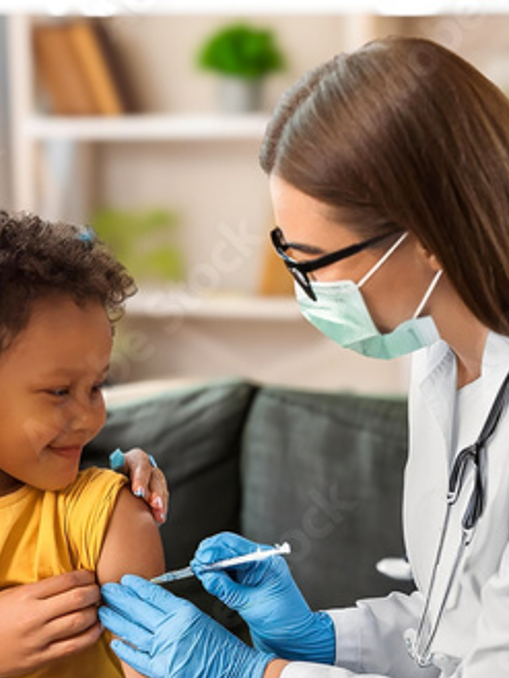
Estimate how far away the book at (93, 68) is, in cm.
426.2
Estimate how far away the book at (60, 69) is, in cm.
426.6
